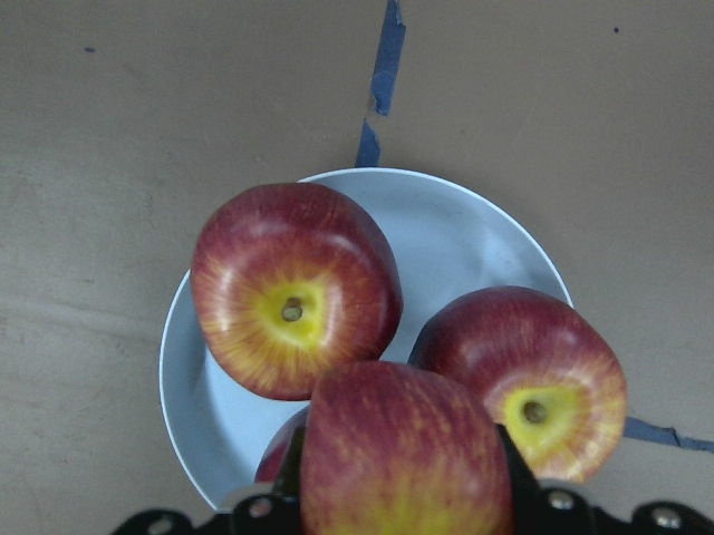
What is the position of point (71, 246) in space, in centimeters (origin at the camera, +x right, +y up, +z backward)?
(-12.9, 1.0, -23.2)

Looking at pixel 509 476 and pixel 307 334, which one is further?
pixel 307 334

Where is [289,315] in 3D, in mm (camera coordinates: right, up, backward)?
(-22, -15, -167)

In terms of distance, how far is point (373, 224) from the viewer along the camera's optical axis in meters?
0.183

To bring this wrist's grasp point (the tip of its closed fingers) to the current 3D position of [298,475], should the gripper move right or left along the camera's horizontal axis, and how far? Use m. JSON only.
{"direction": "left", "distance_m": 0.027}

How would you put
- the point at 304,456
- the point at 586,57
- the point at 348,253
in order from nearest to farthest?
the point at 304,456
the point at 348,253
the point at 586,57

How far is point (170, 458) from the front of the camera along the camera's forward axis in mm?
247

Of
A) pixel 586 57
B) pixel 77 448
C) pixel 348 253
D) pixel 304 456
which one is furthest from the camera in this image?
pixel 77 448

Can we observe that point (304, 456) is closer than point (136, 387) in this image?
Yes

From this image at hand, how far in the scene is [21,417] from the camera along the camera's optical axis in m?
0.243

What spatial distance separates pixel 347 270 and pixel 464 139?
97mm

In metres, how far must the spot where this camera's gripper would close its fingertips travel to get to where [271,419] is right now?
0.093

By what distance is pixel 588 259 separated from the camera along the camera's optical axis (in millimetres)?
235

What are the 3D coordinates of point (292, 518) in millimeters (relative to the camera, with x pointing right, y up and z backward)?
(-14, -54, -111)

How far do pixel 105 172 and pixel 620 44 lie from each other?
0.230 m

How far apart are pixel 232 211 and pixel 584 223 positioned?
0.156 meters

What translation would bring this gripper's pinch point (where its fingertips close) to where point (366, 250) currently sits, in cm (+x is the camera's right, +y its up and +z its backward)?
(-1.0, 6.4, -0.9)

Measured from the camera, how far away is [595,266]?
0.236m

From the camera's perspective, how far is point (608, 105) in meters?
0.225

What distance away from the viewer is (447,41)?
0.220 meters

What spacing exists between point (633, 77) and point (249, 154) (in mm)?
170

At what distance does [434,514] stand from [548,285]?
0.135 metres

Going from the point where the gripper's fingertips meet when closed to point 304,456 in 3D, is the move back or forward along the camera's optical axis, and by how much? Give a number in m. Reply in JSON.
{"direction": "back", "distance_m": 0.039}

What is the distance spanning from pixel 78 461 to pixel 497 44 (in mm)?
271

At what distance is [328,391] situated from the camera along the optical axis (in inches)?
5.09

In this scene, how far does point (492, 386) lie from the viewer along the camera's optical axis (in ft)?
0.565
